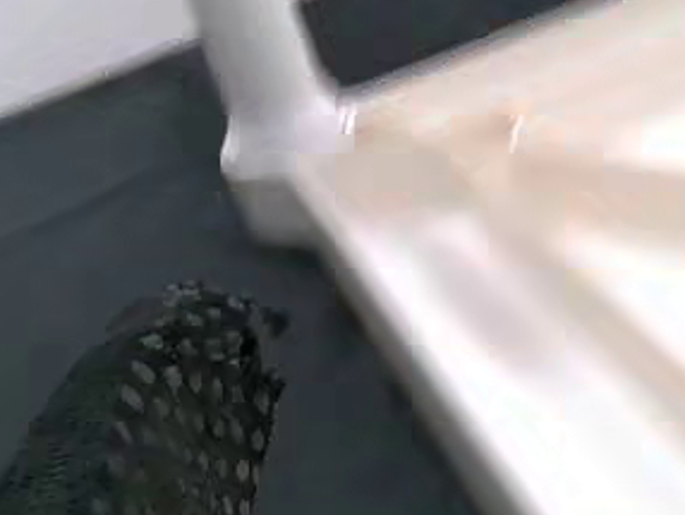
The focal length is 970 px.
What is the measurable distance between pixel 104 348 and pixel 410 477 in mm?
171

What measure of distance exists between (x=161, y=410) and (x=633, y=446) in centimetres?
15.4

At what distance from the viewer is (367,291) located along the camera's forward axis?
267 millimetres

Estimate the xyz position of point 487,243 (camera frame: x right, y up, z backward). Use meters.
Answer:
(0.043, 0.004, -0.286)

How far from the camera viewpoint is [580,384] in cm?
22.9

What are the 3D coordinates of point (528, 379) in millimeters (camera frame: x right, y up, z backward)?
(45, -29, -231)

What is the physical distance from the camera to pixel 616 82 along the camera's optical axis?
36.7 centimetres

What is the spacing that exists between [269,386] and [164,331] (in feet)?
0.050

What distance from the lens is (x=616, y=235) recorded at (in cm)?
28.6

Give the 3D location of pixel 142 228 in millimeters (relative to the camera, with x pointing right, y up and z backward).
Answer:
(-80, 12, -399)

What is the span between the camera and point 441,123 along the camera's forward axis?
0.350 metres

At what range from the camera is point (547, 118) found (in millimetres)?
355

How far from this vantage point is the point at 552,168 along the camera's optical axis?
320 mm

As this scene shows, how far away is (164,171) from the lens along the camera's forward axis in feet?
1.446

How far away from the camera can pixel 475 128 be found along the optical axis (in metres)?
0.349

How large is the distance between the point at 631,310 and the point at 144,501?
0.658 feet
